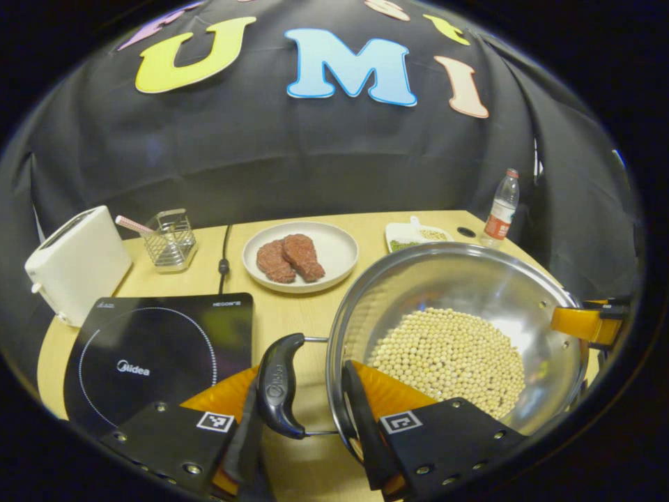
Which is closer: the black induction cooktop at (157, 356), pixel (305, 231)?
The black induction cooktop at (157, 356)
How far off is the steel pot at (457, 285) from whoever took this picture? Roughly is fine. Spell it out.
Nine inches
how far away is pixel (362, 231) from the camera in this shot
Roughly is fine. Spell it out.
Twenty-one inches
